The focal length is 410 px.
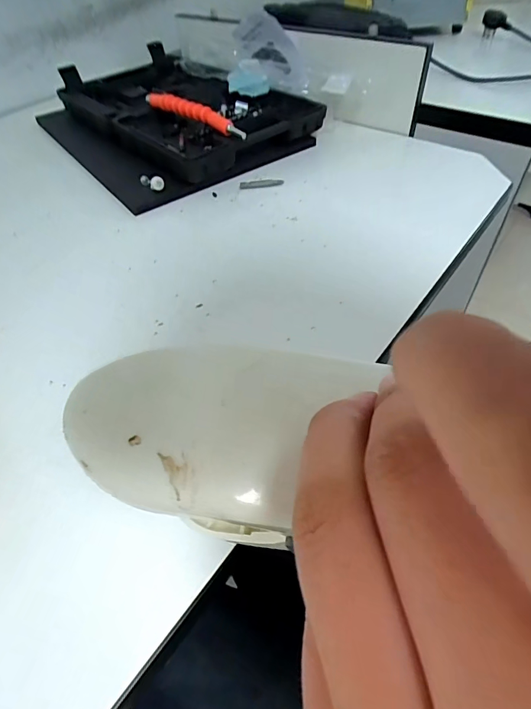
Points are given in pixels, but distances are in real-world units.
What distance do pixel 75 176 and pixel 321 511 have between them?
1.742 ft

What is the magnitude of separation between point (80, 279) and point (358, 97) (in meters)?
0.411

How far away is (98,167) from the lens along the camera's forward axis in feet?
1.613

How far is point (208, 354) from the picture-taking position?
0.422ft

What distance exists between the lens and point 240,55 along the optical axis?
57.7 cm

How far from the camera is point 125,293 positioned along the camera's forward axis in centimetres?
34.1

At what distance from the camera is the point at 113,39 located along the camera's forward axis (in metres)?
0.724

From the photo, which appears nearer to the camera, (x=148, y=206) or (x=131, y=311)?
(x=131, y=311)

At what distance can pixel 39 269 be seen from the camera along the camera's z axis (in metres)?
0.379

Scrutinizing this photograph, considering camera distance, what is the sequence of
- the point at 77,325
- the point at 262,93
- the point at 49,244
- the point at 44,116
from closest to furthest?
the point at 77,325, the point at 49,244, the point at 262,93, the point at 44,116

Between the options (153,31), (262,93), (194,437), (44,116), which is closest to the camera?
(194,437)

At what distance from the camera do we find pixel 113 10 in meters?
0.697

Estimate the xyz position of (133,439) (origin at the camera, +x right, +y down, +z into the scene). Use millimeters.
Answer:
(-36, 23, 111)

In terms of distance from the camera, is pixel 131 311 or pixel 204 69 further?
pixel 204 69

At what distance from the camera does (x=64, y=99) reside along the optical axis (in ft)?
1.893

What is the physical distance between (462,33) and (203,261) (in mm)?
768

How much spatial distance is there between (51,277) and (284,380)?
0.325 m

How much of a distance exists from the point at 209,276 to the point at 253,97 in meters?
0.351

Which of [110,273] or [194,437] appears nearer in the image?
[194,437]

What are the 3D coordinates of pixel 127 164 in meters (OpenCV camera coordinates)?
(-0.166, -0.228, 0.491)

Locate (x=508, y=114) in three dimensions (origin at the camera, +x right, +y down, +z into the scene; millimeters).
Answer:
(644, -635, 1083)

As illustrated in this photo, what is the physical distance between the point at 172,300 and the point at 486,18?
2.546 feet

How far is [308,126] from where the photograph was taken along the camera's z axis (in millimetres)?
496
